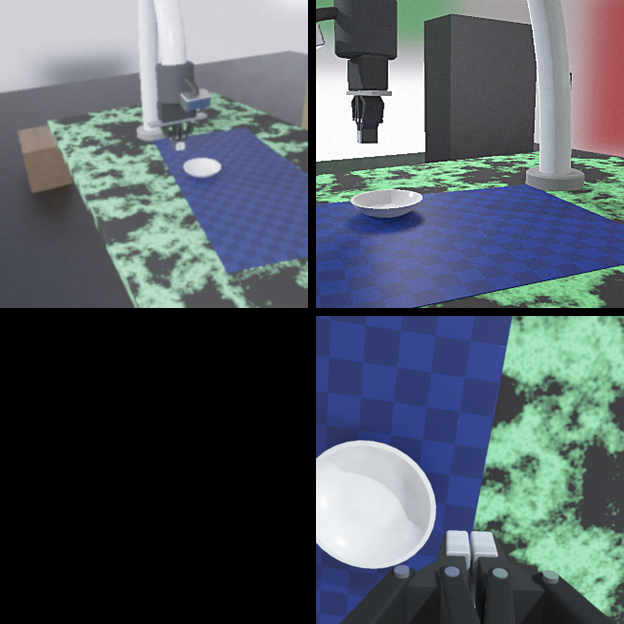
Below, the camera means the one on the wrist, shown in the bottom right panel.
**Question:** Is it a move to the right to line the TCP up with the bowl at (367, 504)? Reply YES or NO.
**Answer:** NO.

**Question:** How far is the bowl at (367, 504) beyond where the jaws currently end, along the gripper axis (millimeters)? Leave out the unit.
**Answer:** 74

